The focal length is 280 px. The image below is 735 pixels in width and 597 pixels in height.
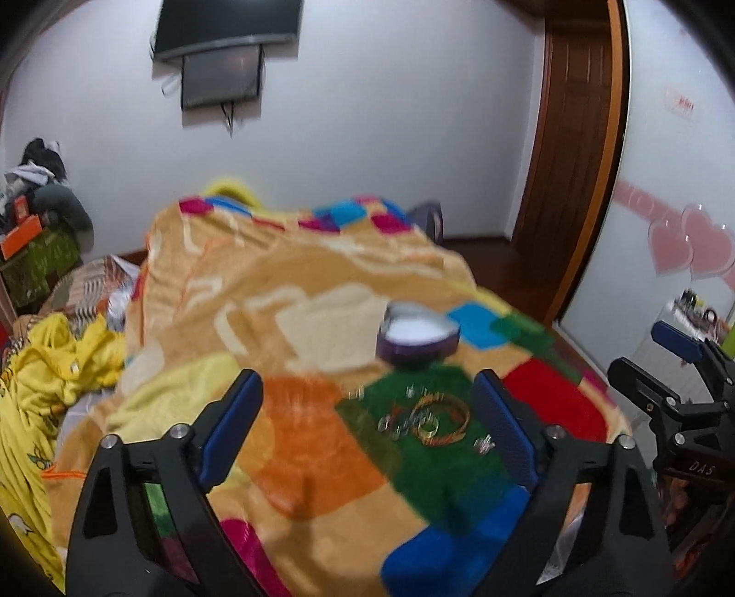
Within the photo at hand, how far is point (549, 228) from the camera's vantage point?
1.749 meters

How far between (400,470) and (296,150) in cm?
149.3

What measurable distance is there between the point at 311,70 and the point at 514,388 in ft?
5.074

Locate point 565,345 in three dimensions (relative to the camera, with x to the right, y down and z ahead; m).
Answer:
(0.958, 0.240, 1.112)

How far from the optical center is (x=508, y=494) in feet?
0.572

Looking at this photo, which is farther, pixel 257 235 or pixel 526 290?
pixel 526 290

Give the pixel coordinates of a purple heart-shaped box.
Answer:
(417,335)

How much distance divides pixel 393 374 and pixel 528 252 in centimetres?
214.6

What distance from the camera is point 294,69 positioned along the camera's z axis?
1043mm

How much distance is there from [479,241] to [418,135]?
3.410 ft

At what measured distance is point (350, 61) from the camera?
1099 mm

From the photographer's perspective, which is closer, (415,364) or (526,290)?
(415,364)

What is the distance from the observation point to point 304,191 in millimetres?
1465

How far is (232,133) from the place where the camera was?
1132mm

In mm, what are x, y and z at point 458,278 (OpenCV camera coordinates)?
(221, -43, 669)

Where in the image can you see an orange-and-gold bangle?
[442,419]

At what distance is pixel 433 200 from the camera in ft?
5.870

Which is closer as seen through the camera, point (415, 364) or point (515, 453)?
point (515, 453)

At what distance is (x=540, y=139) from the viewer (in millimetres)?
1586

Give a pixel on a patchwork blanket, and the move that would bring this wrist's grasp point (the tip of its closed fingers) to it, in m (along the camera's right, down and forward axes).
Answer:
[294,294], offset (-0.110, -0.038, 0.281)
